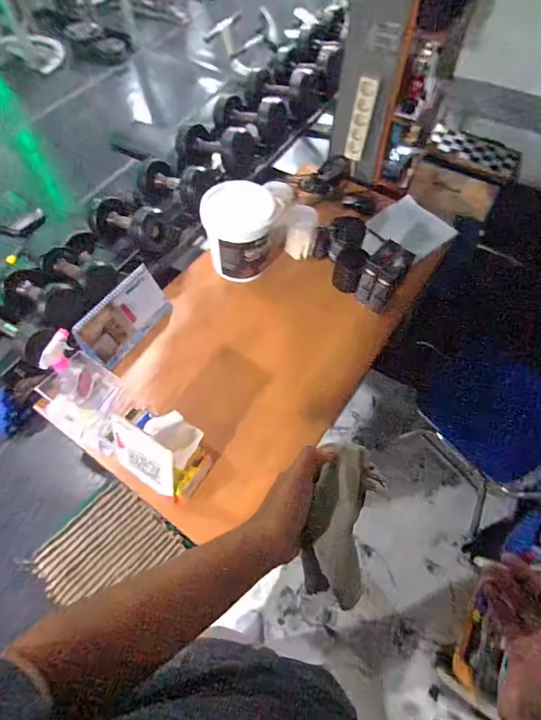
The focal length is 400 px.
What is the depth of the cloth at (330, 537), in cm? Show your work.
Opposite edges: (351, 443), (343, 610)
Real span ≈ 17.6 cm
Span in the image = √((351 − 343)² + (610 − 443)²) = 167 px
Depth = focal length × real span / span in the image = 400 × 17.6 / 167 = 42.2 cm
